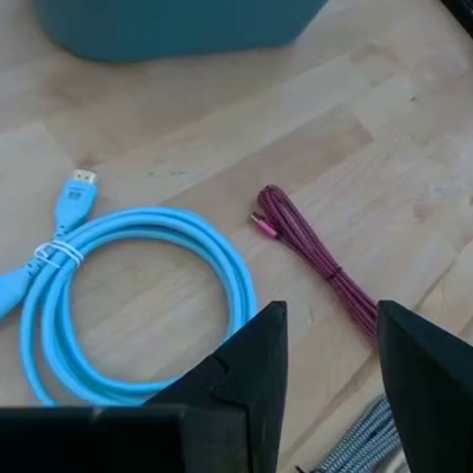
1. how far to the teal bin seen at (111, 30) from gripper tips in each direction
Answer in a sentence.
The gripper-frame move from the fingertips to the teal bin seen at (111, 30) is 13.6 centimeters left, 9.3 centimeters up and 22.8 centimeters forward.
